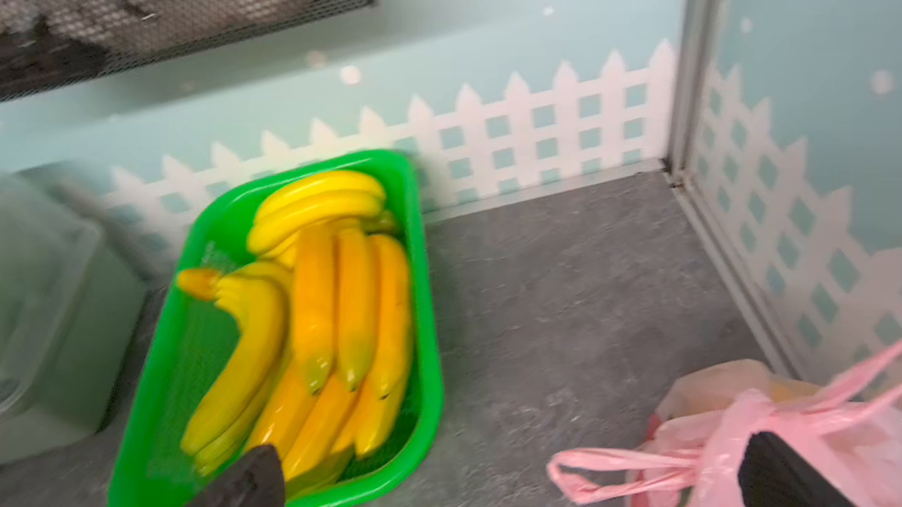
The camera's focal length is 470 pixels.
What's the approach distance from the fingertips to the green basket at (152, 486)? Around 188 mm to go.
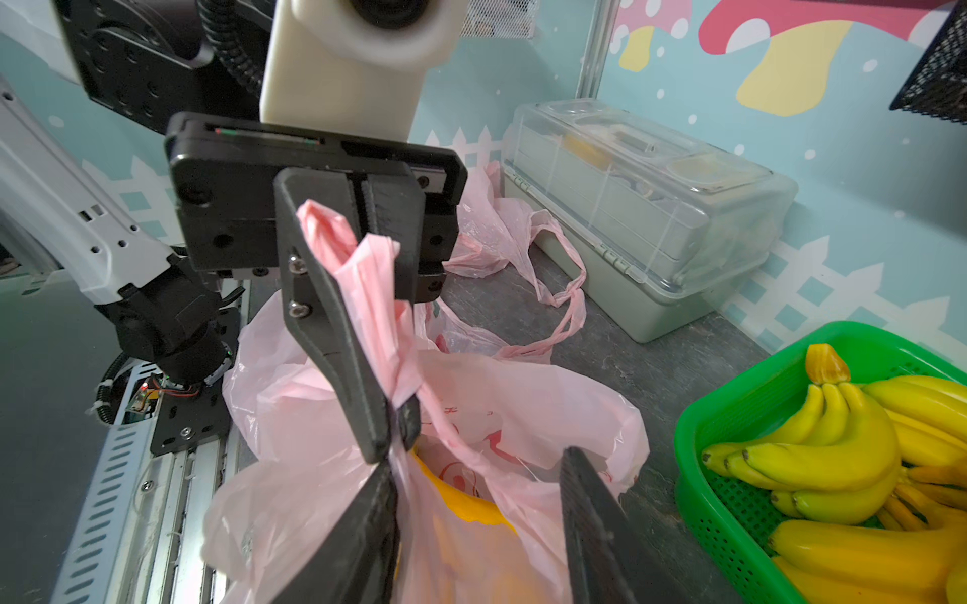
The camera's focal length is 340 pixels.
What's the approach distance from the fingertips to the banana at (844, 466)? Around 143 mm to go.
